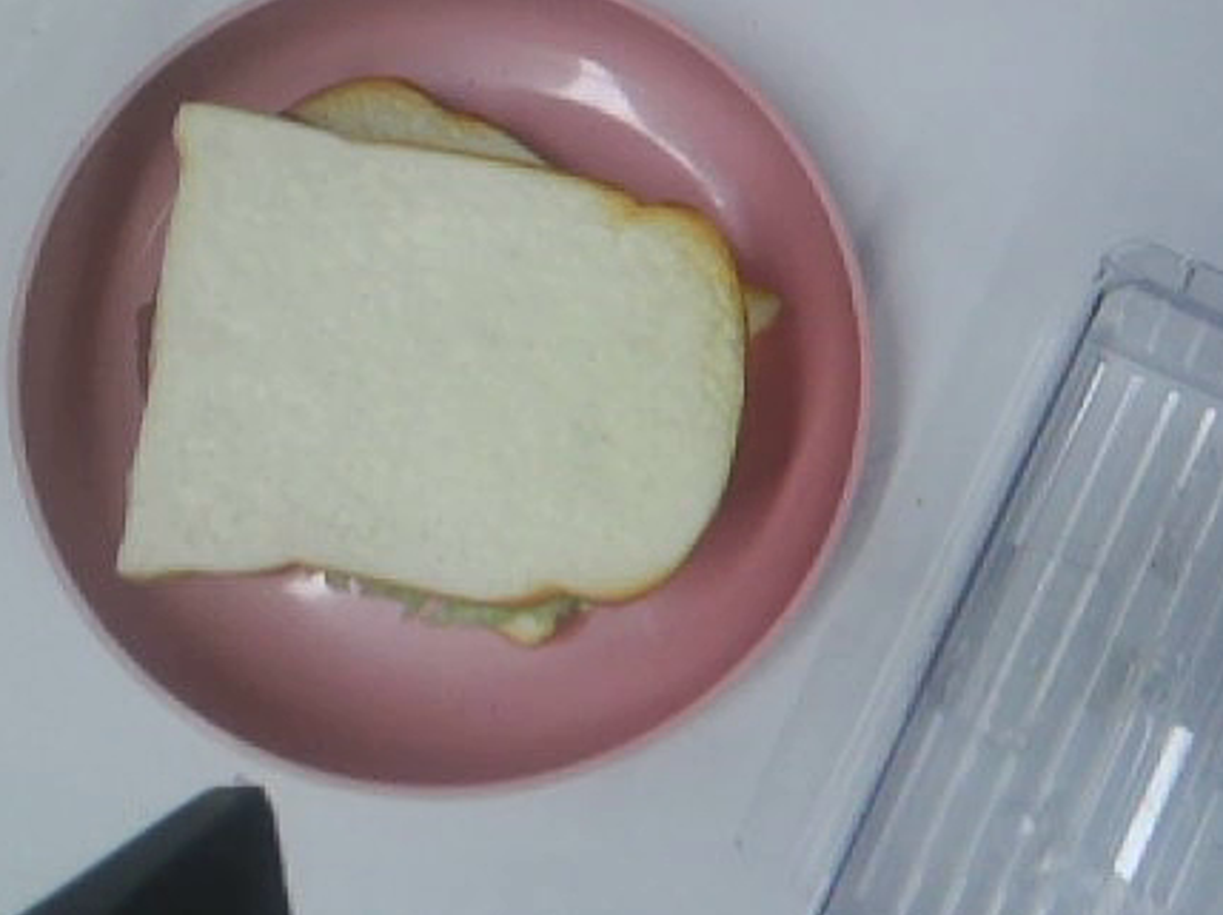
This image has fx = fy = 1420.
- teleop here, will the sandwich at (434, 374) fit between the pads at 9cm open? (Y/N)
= N
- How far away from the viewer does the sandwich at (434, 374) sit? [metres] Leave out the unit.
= 0.328
